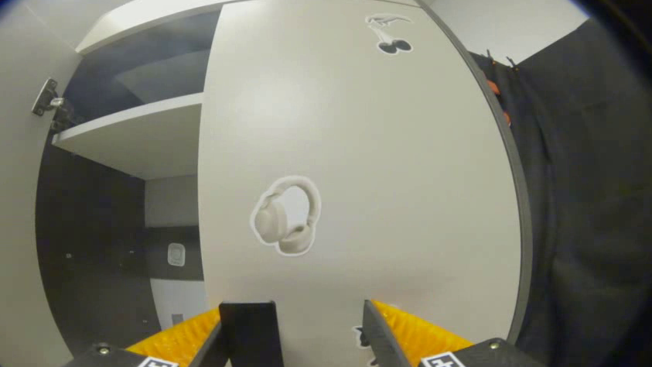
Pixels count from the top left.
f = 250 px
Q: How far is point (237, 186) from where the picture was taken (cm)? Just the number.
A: 14.7
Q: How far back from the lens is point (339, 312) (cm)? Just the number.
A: 13.6
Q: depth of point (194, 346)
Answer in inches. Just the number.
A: 3.0
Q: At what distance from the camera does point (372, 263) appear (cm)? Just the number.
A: 14.6
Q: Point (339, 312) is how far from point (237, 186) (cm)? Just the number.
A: 11.1
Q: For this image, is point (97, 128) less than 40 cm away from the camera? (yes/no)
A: yes
